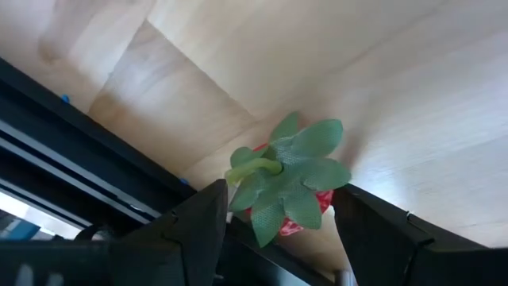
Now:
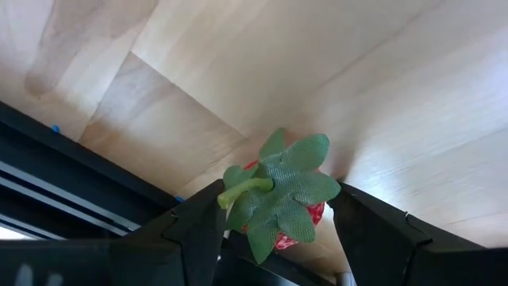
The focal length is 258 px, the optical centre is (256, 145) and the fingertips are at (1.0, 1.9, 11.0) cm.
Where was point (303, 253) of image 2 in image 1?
[304, 246]
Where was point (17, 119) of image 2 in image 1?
[28, 85]
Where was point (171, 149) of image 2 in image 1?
[178, 128]
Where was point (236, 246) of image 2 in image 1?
[238, 232]
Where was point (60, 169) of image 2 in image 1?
[68, 141]
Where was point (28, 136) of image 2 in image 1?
[38, 104]
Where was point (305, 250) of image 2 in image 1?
[306, 243]
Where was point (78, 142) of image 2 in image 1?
[87, 115]
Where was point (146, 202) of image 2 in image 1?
[151, 181]
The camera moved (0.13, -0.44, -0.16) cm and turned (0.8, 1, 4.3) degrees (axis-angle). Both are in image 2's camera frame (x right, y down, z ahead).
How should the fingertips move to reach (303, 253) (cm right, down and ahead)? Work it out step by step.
Same point in image 1: (304, 246)
Lens distortion: small
Corrected for the turn = (304, 246) rotated by (-0.8, -1, -4.3) degrees = (307, 246)
Parallax in y = 246 - 253 = -7 px, too small to triangulate
Depth: about 14.0 cm
Right of the camera = (x - centre x) * depth / focal length = (303 - 256) * 14.0 / 258 = 2.6 cm
Down from the camera = (y - centre y) * depth / focal length = (253 - 145) * 14.0 / 258 = 5.9 cm
Offset = (right, down, depth) - fingertips = (2.6, 5.9, 14.0) - (1.0, 1.9, 11.0) = (1.6, 4.0, 3.0) cm
Is that point where the fingertips would close? no
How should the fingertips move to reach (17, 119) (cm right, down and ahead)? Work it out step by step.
Same point in image 1: (28, 85)
Lens distortion: small, but the shift is too small to rely on once the turn is undone
Depth: about 9.1 cm
Right of the camera = (x - centre x) * depth / focal length = (17 - 256) * 9.1 / 258 = -8.4 cm
Down from the camera = (y - centre y) * depth / focal length = (119 - 145) * 9.1 / 258 = -0.9 cm
Offset = (right, down, depth) - fingertips = (-8.4, -0.9, 9.1) - (1.0, 1.9, 11.0) = (-9.4, -2.8, -1.9) cm
Is that point where the fingertips would close? no
